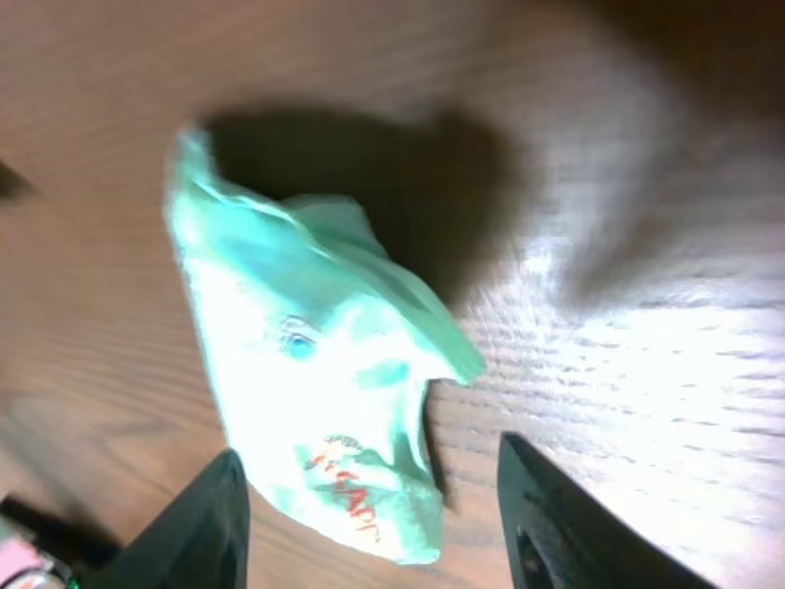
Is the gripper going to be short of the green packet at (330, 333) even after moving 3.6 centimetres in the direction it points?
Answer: no
